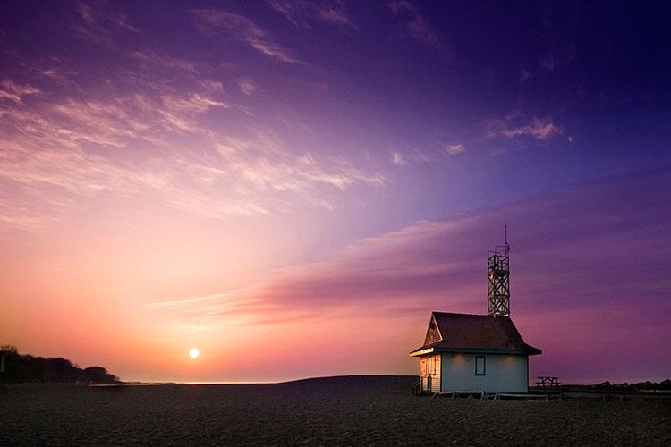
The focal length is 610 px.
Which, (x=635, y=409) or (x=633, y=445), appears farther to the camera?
(x=635, y=409)

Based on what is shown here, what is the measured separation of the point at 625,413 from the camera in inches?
1154

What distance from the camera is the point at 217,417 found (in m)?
26.4

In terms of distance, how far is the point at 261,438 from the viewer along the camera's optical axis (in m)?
19.2

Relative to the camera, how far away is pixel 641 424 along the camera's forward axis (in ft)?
80.3

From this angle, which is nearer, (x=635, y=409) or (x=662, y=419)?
(x=662, y=419)

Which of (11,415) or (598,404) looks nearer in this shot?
(11,415)

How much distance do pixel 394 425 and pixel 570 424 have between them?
7.19 metres

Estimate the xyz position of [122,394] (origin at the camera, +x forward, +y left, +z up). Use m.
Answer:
(46.06, 16.20, -13.01)

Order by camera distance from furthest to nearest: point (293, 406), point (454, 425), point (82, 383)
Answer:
point (82, 383) → point (293, 406) → point (454, 425)

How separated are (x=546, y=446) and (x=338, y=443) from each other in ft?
19.9

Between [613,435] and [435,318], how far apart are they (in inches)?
1067

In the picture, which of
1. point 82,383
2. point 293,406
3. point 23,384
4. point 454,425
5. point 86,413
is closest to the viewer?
point 454,425

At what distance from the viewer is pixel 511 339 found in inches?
1852

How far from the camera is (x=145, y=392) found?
51.6 meters

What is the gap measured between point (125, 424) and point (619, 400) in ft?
99.7

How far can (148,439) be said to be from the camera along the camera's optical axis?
62.8ft

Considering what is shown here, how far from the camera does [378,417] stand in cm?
2648

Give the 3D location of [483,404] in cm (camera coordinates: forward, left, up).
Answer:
(3556, -868, -1062)

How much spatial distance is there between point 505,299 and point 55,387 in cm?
4139

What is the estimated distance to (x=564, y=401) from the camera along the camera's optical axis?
38062mm

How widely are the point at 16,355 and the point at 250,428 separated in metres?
67.3

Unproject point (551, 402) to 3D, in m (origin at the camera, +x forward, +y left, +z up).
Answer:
(37.22, -13.26, -11.01)
